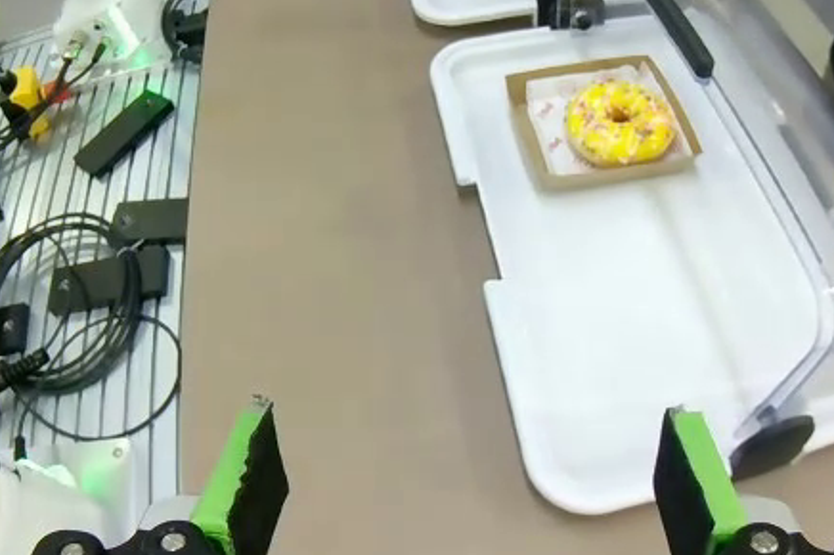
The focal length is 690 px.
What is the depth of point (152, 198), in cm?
82.1
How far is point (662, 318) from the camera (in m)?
0.494
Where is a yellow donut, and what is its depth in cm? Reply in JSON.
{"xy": [618, 127], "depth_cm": 56.8}
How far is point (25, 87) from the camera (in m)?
0.878
